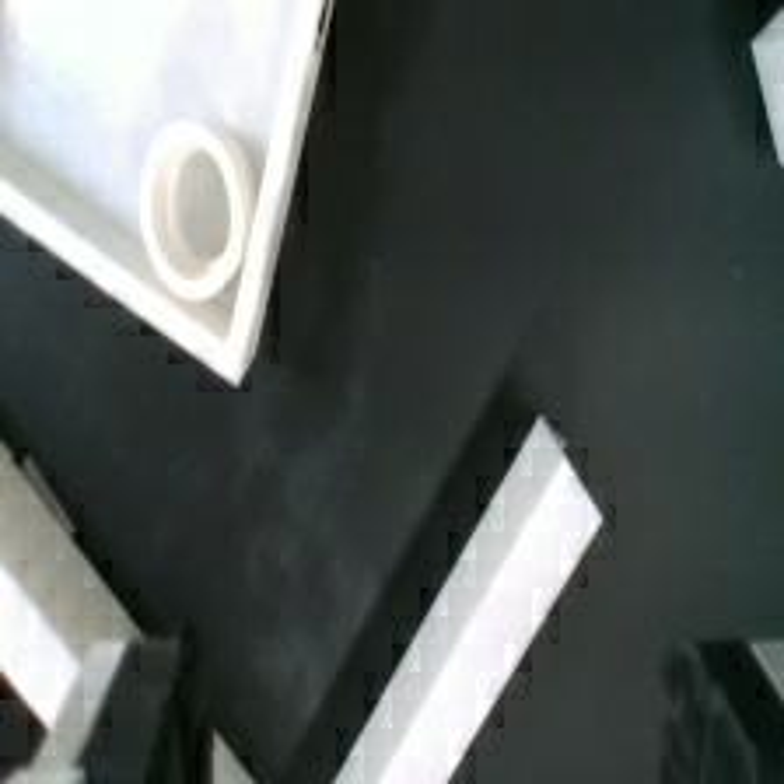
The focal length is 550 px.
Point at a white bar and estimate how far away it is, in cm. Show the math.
Pixel: (540, 519)
Opposite edges: (438, 600), (523, 649)
Span in the image = √((523 - 438)² + (649 - 600)²) = 98 px
Physical span ≈ 3.6 cm
Depth = focal length × physical span / span in the image = 550 × 3.6 / 98 = 20.2 cm
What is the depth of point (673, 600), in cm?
23.9
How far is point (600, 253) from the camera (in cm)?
21.7
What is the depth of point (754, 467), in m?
0.232
